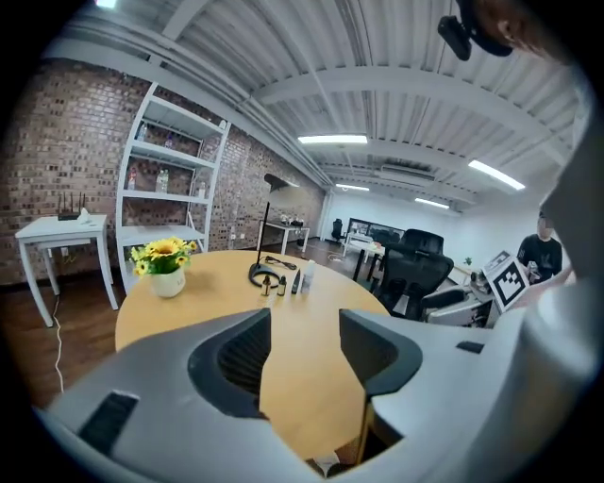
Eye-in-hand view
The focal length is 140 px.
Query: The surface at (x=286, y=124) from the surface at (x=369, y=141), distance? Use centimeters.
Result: 185.7 cm
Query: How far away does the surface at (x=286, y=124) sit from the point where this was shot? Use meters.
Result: 2.704 m
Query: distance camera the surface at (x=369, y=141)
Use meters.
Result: 2.536 m
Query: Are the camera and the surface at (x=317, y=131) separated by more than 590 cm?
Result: no
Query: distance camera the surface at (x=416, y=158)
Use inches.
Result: 86.7 in
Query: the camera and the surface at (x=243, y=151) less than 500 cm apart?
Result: yes
